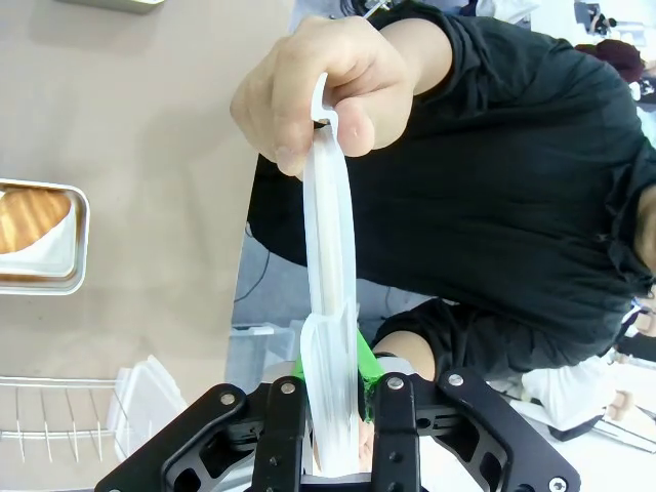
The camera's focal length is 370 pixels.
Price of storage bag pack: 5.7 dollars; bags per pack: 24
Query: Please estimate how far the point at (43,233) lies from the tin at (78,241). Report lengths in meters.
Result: From the point at (43,233) to the tin at (78,241) it is 0.054 m.
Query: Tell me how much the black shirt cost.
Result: Can't tell from the photo.
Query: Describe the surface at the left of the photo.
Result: A plain beige tabletop.
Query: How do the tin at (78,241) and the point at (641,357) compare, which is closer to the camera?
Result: Comparing the tin at (78,241) with the point at (641,357), the nearer to the camera is the tin at (78,241).
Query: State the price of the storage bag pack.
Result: The storage bag pack costs 5.7 dollars.
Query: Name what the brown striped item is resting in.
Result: A shallow metal tray.
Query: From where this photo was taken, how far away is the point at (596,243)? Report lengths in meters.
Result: In this image, the depth of the point at (596,243) is roughly 0.387 m.
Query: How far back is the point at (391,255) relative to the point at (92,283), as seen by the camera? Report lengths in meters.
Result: The point at (391,255) sits deeper in the scene than the point at (92,283), by 0.111 m.
